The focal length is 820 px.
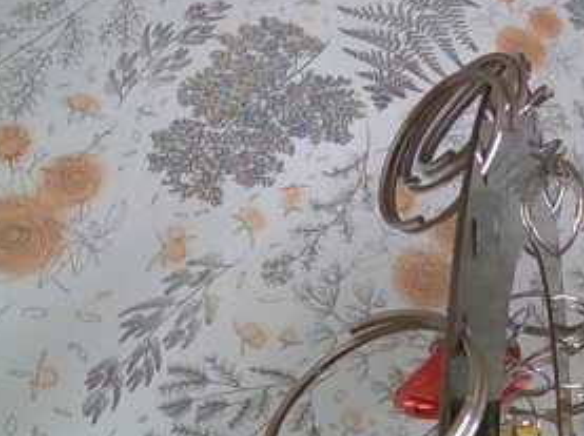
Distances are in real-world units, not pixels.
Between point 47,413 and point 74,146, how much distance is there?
149 mm

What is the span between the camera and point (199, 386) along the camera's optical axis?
42.6 cm

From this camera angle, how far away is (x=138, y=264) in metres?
0.45

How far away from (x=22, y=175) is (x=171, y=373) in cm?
13.5

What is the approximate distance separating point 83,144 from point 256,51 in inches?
5.00

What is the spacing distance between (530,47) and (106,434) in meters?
0.40

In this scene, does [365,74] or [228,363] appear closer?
[228,363]

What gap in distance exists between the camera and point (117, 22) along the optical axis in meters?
0.53

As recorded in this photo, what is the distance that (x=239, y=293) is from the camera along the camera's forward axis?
0.45m

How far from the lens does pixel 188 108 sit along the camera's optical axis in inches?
19.92

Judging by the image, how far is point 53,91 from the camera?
0.49m

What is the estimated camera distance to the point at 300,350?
0.45 metres

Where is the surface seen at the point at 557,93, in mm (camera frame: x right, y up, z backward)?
(194, 91, -578)

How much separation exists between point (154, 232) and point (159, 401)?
0.304ft

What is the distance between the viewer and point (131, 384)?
1.380ft

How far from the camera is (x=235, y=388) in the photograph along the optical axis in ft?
1.41

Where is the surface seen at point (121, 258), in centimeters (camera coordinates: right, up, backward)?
(-8.7, -2.1, -45.1)

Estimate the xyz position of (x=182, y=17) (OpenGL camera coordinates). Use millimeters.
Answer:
(-68, 128, -539)
